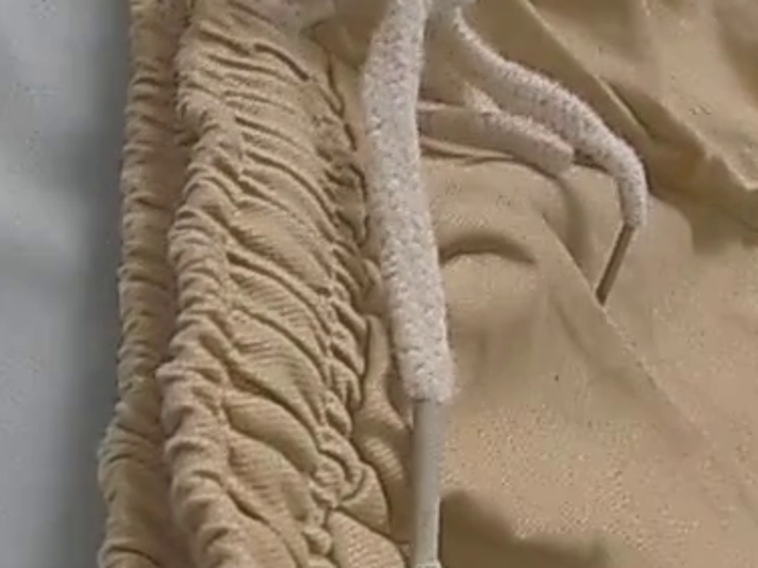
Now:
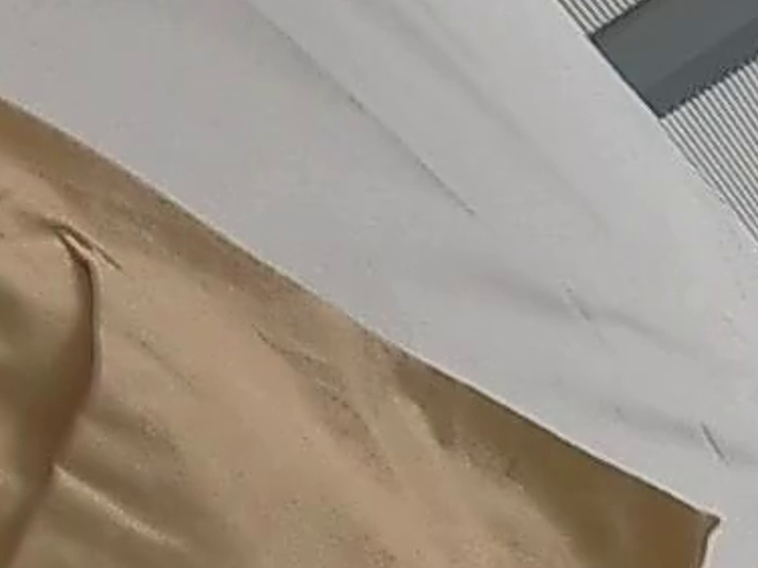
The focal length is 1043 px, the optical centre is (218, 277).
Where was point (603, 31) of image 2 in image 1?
out of view
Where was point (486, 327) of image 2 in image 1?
out of view
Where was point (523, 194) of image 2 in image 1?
out of view
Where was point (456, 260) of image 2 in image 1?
out of view
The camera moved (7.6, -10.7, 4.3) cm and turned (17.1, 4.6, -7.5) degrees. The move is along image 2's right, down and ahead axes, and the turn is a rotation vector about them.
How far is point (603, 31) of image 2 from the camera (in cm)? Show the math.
Same point in image 1: out of view, so can't triangulate
Depth by eye ≈ 144.6 cm
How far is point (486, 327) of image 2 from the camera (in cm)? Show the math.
Same point in image 1: out of view, so can't triangulate
Depth by eye ≈ 52.3 cm
